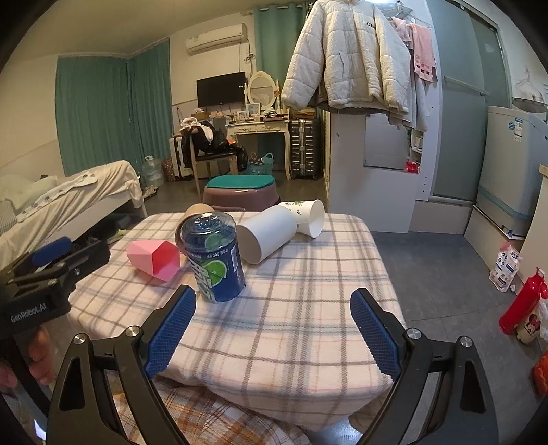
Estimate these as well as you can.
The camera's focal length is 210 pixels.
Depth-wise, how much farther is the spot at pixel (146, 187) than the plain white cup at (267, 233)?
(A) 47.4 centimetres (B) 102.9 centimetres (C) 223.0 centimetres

C

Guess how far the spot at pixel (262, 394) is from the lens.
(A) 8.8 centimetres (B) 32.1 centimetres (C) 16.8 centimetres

C

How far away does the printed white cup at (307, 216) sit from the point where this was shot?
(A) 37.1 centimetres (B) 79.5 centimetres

A

